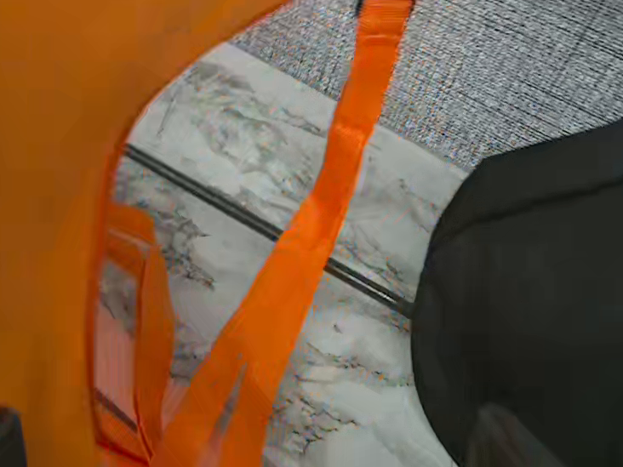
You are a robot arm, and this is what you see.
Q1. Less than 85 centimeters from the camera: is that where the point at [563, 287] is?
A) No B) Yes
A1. B)

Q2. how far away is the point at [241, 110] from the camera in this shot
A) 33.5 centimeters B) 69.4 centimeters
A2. B)

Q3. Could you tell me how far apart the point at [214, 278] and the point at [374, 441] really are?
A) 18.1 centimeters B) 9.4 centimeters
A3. A)

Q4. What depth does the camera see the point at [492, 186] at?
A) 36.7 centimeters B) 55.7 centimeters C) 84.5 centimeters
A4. A)

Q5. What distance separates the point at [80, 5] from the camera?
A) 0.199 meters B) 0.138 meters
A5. B)

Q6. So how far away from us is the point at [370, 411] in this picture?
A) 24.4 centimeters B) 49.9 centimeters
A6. B)

